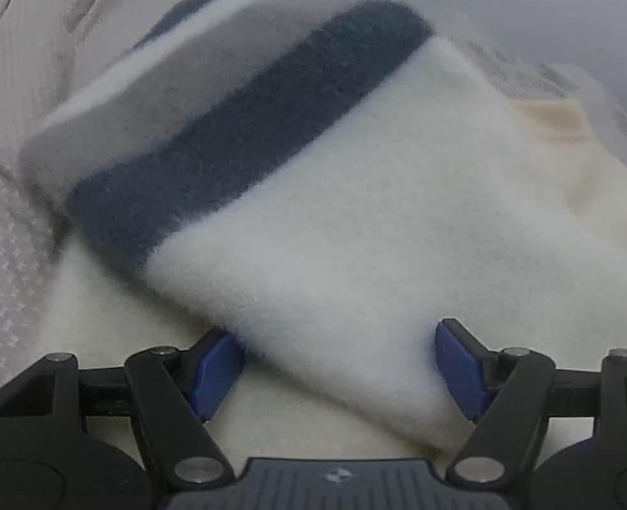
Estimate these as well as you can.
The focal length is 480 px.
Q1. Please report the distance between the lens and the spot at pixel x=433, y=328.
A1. Around 14.9 cm

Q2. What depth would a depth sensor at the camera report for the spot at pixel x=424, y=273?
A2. Around 16.1 cm

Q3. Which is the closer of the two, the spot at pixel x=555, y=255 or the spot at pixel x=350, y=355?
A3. The spot at pixel x=350, y=355

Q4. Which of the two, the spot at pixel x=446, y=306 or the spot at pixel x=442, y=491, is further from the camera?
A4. The spot at pixel x=446, y=306

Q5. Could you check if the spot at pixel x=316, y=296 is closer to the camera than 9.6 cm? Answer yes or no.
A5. No

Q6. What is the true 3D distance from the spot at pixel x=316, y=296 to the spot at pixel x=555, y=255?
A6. Around 9.7 cm

